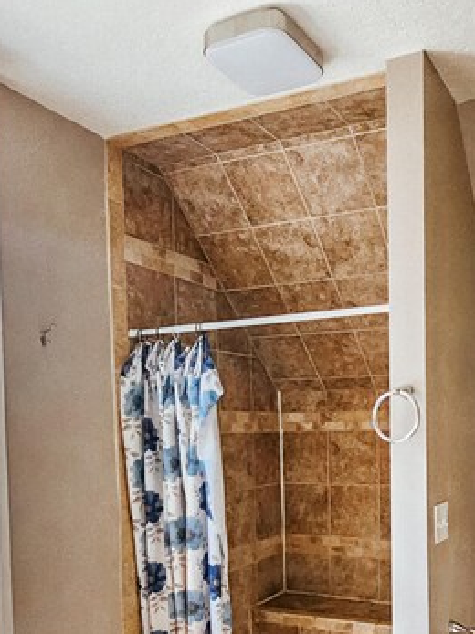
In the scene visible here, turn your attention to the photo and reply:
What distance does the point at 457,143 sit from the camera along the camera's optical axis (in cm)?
227

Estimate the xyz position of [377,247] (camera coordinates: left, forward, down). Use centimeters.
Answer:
(-61, 271, -27)

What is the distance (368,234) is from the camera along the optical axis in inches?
106

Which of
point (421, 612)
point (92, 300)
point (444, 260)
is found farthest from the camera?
point (92, 300)

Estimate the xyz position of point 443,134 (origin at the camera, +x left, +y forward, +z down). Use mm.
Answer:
(-684, 2125, -566)

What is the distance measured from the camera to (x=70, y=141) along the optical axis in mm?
2612

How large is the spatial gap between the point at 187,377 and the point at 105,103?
0.96 metres

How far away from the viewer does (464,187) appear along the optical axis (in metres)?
2.33

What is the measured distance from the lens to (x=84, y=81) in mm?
2374

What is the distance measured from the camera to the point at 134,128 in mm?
2680

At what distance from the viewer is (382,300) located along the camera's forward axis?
114 inches

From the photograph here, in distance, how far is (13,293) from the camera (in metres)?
2.30

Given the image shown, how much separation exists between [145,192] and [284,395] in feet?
4.24

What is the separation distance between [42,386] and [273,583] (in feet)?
5.88

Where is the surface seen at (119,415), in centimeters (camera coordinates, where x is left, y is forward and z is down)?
(45, 261, 42)

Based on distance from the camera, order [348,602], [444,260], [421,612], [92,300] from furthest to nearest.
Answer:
[348,602]
[92,300]
[444,260]
[421,612]

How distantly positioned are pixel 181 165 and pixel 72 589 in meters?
1.75

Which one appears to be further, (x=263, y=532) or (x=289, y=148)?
(x=263, y=532)

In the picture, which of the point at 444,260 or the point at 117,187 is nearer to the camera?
the point at 444,260

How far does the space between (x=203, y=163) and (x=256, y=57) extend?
2.85ft

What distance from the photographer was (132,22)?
2.05 m

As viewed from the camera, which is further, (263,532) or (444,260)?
(263,532)

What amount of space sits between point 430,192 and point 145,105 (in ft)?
3.51
